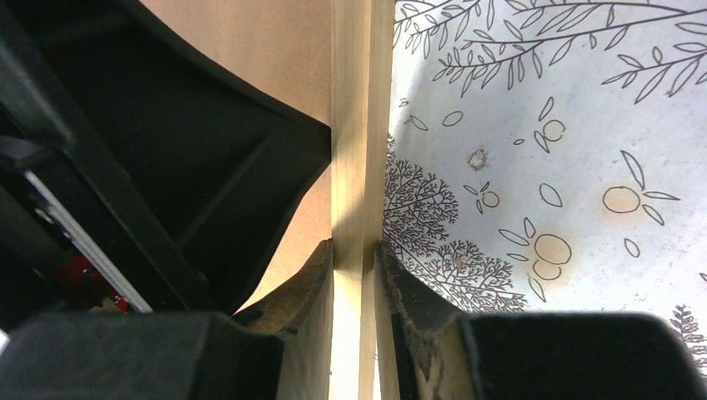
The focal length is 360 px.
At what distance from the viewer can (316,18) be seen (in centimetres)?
12.9

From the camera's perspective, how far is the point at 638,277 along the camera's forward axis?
0.338 feet

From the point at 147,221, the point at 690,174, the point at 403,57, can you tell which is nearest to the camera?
the point at 147,221

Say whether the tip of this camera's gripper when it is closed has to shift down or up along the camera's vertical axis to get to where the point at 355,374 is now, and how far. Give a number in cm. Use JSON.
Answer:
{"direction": "down", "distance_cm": 5.9}

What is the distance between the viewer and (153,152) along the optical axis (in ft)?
0.237

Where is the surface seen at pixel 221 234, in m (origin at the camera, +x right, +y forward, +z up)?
(-0.034, 0.090, -0.008)

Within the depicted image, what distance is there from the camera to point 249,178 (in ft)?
0.318

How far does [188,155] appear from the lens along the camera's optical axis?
80mm

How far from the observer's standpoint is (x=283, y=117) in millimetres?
108

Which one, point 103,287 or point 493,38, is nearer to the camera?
point 103,287

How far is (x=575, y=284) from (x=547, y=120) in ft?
0.173

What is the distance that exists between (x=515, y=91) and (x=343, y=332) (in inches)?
4.66

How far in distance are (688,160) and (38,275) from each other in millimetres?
148

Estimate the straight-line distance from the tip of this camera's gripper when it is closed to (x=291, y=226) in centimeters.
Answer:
3.7

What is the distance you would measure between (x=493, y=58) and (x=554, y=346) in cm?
9.7

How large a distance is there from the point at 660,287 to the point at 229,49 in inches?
7.01

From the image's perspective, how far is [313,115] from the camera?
14.4 centimetres

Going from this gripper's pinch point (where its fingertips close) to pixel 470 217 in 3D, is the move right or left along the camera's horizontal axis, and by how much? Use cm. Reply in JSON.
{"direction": "right", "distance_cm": 4.1}

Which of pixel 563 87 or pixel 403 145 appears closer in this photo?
pixel 563 87

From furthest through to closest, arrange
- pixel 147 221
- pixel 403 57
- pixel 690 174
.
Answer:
pixel 403 57 > pixel 690 174 > pixel 147 221

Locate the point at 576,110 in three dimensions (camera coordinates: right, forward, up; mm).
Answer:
(61, 99, 26)

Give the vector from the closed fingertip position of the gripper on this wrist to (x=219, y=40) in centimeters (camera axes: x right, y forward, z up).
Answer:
(-6.0, 1.0, 9.1)

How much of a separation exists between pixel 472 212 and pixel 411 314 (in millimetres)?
62

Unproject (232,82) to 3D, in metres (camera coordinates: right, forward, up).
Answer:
(-0.030, 0.087, 0.030)

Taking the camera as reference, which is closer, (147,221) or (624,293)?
(147,221)

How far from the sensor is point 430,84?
0.119m

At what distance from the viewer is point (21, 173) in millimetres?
51
